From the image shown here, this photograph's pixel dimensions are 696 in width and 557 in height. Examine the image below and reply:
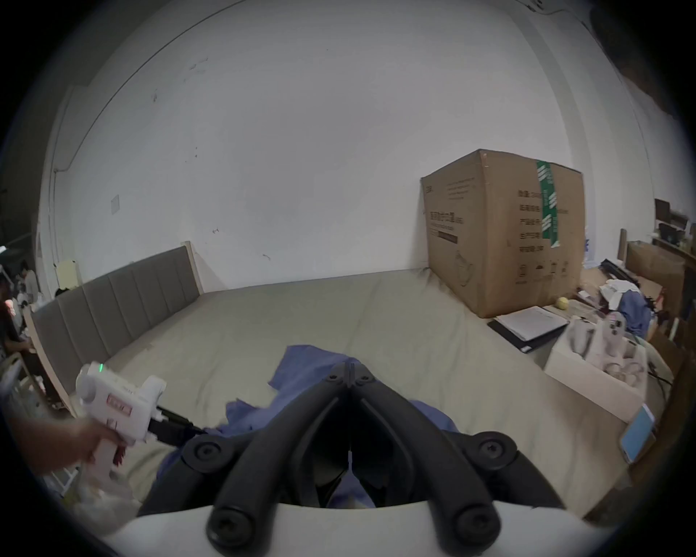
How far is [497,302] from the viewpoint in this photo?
527 millimetres

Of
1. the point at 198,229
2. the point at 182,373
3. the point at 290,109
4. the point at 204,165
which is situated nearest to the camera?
the point at 182,373

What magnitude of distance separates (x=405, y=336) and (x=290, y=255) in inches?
33.10

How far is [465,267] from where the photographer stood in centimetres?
63.9

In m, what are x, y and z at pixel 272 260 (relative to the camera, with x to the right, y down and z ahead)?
(-0.448, -0.106, 1.166)

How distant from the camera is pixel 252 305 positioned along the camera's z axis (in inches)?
34.65

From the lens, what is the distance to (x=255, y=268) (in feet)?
3.885

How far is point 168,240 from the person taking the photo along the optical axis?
1151 millimetres

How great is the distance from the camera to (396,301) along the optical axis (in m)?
0.753

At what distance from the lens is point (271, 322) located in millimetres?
699

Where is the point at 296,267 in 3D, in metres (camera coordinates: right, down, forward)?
(-0.298, -0.064, 1.171)

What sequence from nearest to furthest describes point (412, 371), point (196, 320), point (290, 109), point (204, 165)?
1. point (412, 371)
2. point (196, 320)
3. point (290, 109)
4. point (204, 165)

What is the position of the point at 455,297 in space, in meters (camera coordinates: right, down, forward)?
(0.406, 0.072, 0.708)

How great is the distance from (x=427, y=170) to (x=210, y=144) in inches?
52.62

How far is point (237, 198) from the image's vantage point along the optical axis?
105.8 cm

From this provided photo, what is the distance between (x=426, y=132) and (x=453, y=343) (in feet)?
3.486

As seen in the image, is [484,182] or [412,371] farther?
[484,182]

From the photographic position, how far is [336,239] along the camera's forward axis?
111.0 cm

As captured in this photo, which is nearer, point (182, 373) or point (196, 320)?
point (182, 373)

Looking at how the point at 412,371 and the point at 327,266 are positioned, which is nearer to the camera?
the point at 412,371

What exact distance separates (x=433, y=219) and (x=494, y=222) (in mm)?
481

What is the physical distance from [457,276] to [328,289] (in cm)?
56.7

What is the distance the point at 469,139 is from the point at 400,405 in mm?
1353
